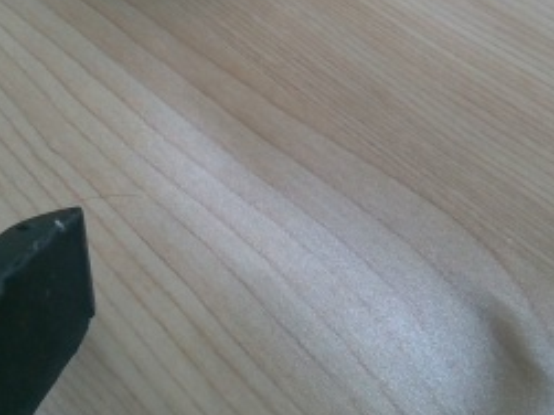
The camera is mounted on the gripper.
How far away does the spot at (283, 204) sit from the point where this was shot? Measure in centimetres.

~13.2 cm

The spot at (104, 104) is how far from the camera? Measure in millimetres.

~154 mm

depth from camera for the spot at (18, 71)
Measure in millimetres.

~165 mm

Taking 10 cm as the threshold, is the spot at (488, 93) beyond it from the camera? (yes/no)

Yes

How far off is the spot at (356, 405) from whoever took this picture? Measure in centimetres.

~10.6 cm

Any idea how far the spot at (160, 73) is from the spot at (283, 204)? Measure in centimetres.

~6.6 cm

